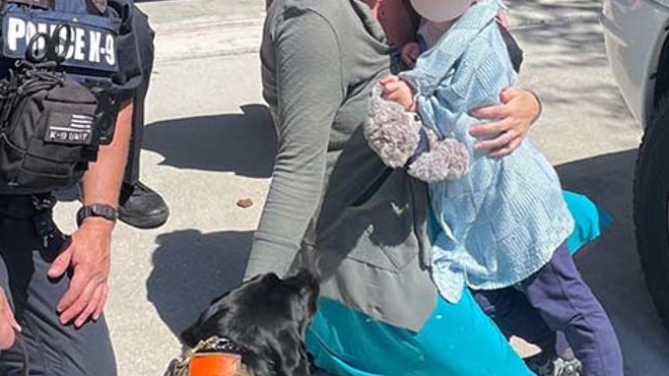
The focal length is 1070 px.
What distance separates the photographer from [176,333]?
3.01 meters

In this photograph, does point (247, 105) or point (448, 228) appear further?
point (247, 105)

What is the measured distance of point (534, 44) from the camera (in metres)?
5.43

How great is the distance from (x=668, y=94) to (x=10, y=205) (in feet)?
5.49

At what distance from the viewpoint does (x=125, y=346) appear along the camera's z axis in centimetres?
294

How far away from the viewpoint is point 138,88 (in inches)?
118

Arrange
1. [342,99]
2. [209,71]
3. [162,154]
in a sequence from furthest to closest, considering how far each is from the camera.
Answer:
1. [209,71]
2. [162,154]
3. [342,99]

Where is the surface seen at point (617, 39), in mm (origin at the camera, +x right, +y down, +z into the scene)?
(785, -414, 3012)

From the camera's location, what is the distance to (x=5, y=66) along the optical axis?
86.1 inches

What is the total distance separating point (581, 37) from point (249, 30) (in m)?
1.71

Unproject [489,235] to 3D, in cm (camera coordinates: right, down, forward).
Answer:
(37, 11, 257)

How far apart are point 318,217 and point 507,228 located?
0.45 metres

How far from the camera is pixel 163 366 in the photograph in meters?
2.87

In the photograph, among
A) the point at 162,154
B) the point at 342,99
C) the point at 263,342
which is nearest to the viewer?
the point at 263,342

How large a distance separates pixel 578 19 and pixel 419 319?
12.1 ft

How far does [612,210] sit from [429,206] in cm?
133

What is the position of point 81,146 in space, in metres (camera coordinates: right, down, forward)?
(-0.54, -0.09, 2.25)

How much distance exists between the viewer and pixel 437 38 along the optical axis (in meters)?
2.55

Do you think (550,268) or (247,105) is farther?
(247,105)

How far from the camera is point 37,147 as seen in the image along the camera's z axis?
218 centimetres

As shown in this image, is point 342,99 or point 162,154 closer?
point 342,99

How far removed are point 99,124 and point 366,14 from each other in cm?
67

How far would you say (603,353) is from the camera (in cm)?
258
